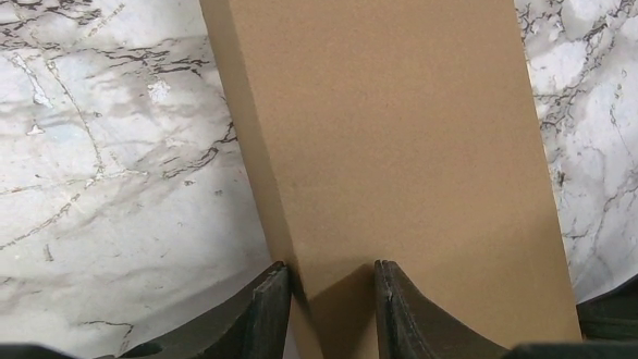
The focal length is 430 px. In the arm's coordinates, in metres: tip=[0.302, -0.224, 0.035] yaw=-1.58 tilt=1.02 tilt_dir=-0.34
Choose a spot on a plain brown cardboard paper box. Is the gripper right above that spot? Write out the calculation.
Plain brown cardboard paper box: pixel (376, 82)
Going straight down, the gripper lands at: (331, 270)
Offset right in the picture ≈ 0.012 m
Offset up in the picture ≈ 0.066 m
Picture right, in the arm's axes = (cos(yaw), sin(yaw)) = (cos(-1.58), sin(-1.58)) = (-0.009, -1.000)
Picture up, in the arm's axes = (-sin(yaw), cos(yaw)) = (1.000, -0.009)
Move = offset right × picture right + offset up × picture up = 0.012 × (-0.009, -1.000) + 0.066 × (1.000, -0.009) = (0.066, -0.013) m
Target = tip + move = (0.302, -0.224) + (0.066, -0.013) = (0.368, -0.237) m
Length of the move = √(0.066² + (-0.013)²) = 0.067 m
Lined up (within 0.02 m)? 0.067 ≥ 0.02, so no
